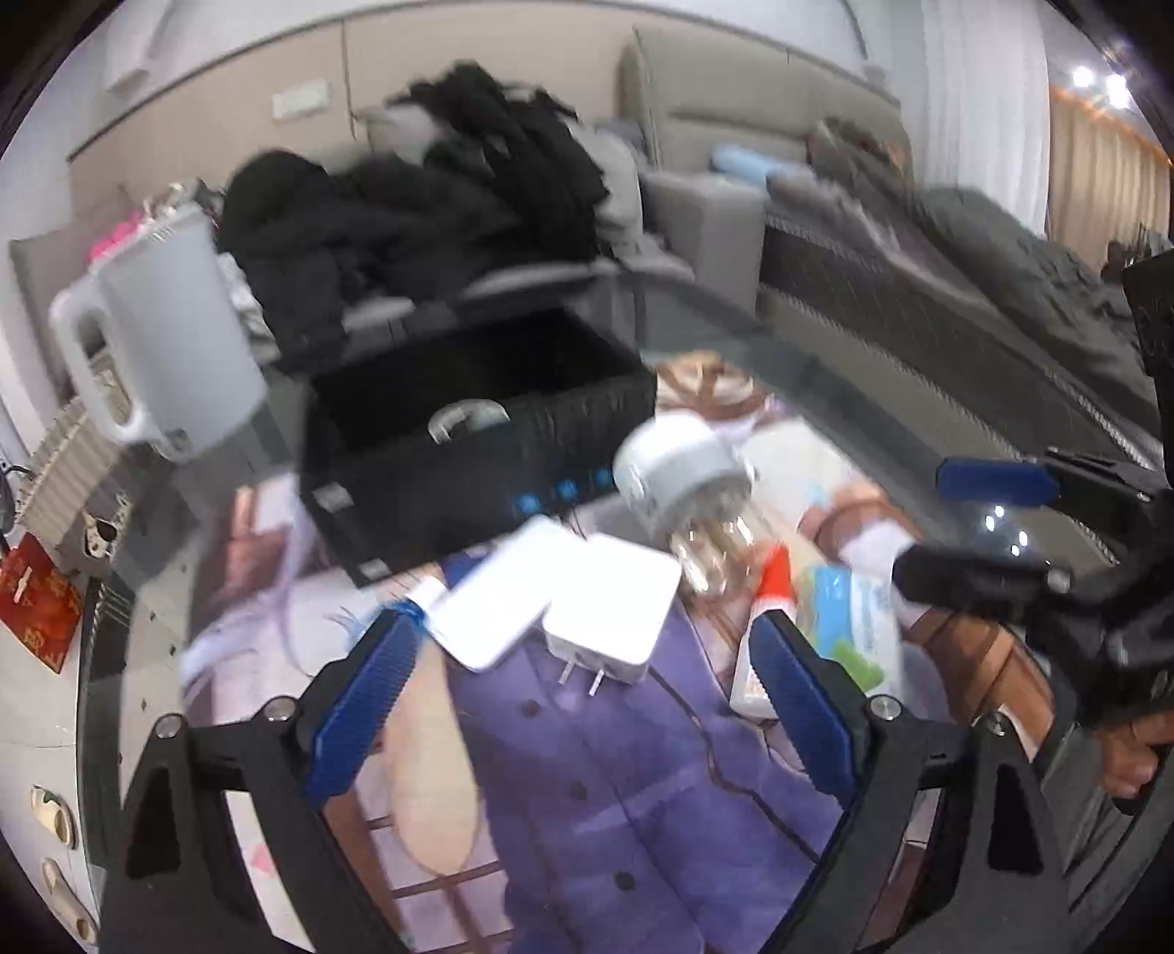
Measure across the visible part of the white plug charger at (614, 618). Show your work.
Real size: about 4.4 cm
Opposite edges: (555, 596), (658, 634)
Size in the image = sqrt((658 - 555)^2 + (634 - 596)^2) = 110 px
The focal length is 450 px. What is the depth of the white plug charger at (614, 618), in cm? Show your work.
Depth = focal length * real size / size in the image = 450 * 4.4 / 110 = 18.0 cm
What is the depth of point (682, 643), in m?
0.19
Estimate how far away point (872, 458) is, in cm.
27.4
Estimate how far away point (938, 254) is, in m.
0.56
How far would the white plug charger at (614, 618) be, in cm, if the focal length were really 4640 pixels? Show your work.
Depth = focal length * real size / size in the image = 4640 * 4.4 / 110 = 185.6 cm
